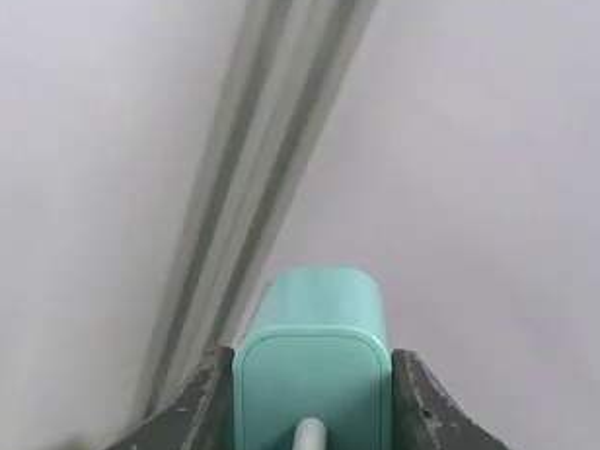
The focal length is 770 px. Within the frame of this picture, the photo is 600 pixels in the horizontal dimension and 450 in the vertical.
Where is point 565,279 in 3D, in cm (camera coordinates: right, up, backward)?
(8.0, -1.7, -22.6)

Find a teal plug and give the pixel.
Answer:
(310, 316)

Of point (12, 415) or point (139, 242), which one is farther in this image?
point (12, 415)

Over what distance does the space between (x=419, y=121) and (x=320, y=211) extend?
0.228 feet

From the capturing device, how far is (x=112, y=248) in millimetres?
345

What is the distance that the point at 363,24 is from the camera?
263 millimetres

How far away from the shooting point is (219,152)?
0.326 meters

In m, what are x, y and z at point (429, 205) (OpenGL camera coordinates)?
(0.045, 0.007, -0.263)

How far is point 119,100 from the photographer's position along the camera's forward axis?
0.920 feet

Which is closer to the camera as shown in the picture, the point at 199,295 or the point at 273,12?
the point at 273,12

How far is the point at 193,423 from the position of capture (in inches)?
3.83

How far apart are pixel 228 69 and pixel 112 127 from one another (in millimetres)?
51

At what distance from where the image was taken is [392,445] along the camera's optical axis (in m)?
0.094

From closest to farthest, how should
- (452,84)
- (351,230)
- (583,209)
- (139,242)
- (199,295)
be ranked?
(583,209), (452,84), (351,230), (139,242), (199,295)

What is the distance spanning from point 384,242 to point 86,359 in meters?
0.195

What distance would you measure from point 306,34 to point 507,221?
0.097 m

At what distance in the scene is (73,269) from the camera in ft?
1.110

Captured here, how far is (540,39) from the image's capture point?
21.3cm
